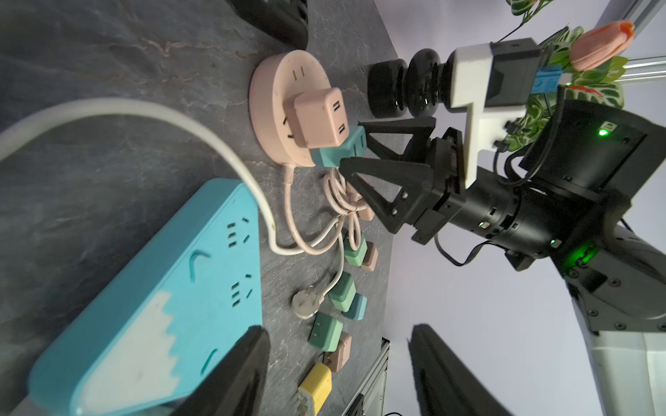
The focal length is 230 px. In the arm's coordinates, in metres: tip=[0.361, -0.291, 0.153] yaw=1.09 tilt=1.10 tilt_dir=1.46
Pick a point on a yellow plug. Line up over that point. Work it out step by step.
Yellow plug: pixel (315, 387)
Going straight down, the gripper lands at: (199, 285)
Error right in the picture ~ 0.149 m
Error up in the picture ~ -0.200 m
Picture right, in the arm's axes = (cos(yaw), sin(yaw)) = (cos(1.09), sin(1.09)) = (0.462, 0.887)
Picture up, in the arm's axes = (-sin(yaw), cos(yaw)) = (-0.887, 0.462)
Move = error right * picture right + error up * picture up = 0.149 * (0.462, 0.887) + (-0.200) * (-0.887, 0.462) = (0.246, 0.040) m
New position = tip + move = (0.361, -0.291) + (0.246, 0.040) = (0.607, -0.251) m
Length of the move = sqrt(0.246**2 + 0.040**2) = 0.249 m
Lined up to begin with (within 0.02 m)? 0.249 >= 0.02, so no
